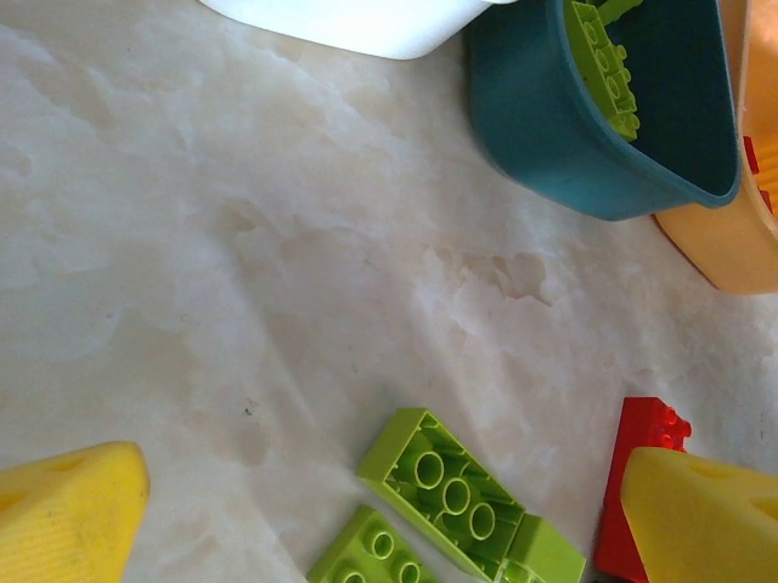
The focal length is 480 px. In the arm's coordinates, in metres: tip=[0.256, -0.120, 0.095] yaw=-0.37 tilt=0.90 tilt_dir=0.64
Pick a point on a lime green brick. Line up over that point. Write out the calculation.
Lime green brick: pixel (417, 467)
Going straight down, the gripper lands at: (246, 449)
Gap right in the picture: about 0.060 m
Gap up in the picture: about -0.007 m
Picture right, in the arm's axes = (cos(yaw), sin(yaw)) = (cos(-0.37), sin(-0.37)) = (0.932, -0.362)
Picture up, in the arm's axes = (-sin(yaw), cos(yaw)) = (0.362, 0.932)
Move = gap right * picture right + gap up * picture up = 0.060 * (0.932, -0.362) + (-0.007) * (0.362, 0.932) = (0.053, -0.028) m
New position = tip + move = (0.256, -0.120) + (0.053, -0.028) = (0.309, -0.148) m
Distance to move = sqrt(0.053^2 + (-0.028)^2) = 0.060 m
Lined up to begin with (within 0.02 m)? 0.060 >= 0.02, so no
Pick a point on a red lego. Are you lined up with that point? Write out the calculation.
Red lego: pixel (649, 424)
Going straight down, the gripper lands at: (246, 449)
Gap right in the picture: about 0.213 m
Gap up in the picture: about 0.010 m
Picture right, in the arm's axes = (cos(yaw), sin(yaw)) = (cos(-0.37), sin(-0.37)) = (0.932, -0.362)
Picture up, in the arm's axes = (-sin(yaw), cos(yaw)) = (0.362, 0.932)
Move = gap right * picture right + gap up * picture up = 0.213 * (0.932, -0.362) + 0.010 * (0.362, 0.932) = (0.202, -0.068) m
New position = tip + move = (0.256, -0.120) + (0.202, -0.068) = (0.458, -0.188) m
Distance to move = sqrt(0.202^2 + (-0.068)^2) = 0.213 m
Lined up (within 0.02 m)? 0.213 >= 0.02, so no
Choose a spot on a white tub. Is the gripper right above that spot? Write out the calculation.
White tub: pixel (395, 29)
Going straight down, the gripper lands at: (246, 449)
Gap right in the picture: about 0.036 m
Gap up in the picture: about 0.165 m
Picture right, in the arm's axes = (cos(yaw), sin(yaw)) = (cos(-0.37), sin(-0.37)) = (0.932, -0.362)
Picture up, in the arm's axes = (-sin(yaw), cos(yaw)) = (0.362, 0.932)
Move = gap right * picture right + gap up * picture up = 0.036 * (0.932, -0.362) + 0.165 * (0.362, 0.932) = (0.093, 0.141) m
New position = tip + move = (0.256, -0.120) + (0.093, 0.141) = (0.349, 0.021) m
Distance to move = sqrt(0.093^2 + 0.141^2) = 0.169 m
Lined up (within 0.02 m)? 0.169 >= 0.02, so no
